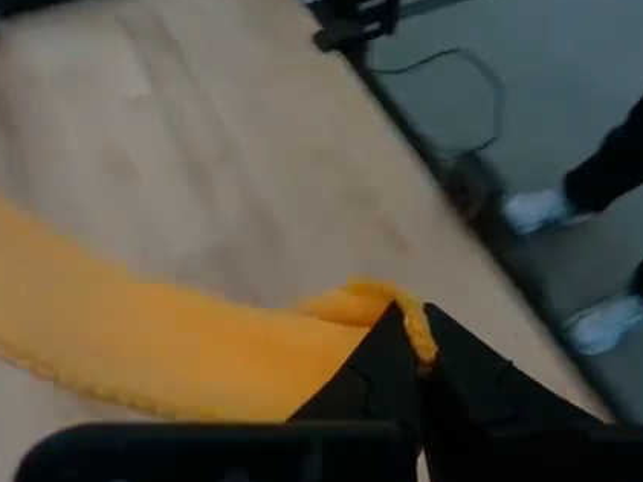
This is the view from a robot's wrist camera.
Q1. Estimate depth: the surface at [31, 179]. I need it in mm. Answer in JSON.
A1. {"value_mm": 470}

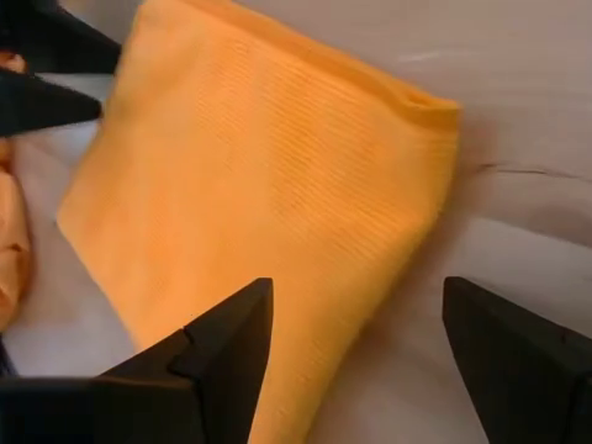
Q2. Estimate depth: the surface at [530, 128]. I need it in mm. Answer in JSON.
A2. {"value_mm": 91}

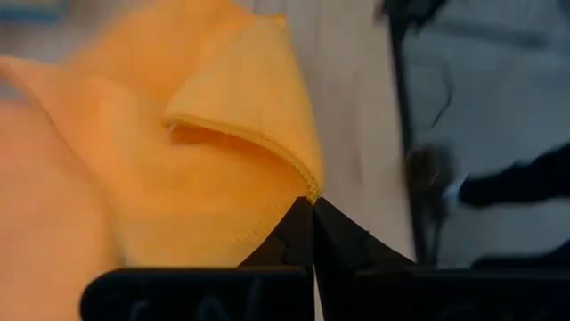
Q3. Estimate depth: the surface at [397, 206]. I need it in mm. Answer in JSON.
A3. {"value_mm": 369}

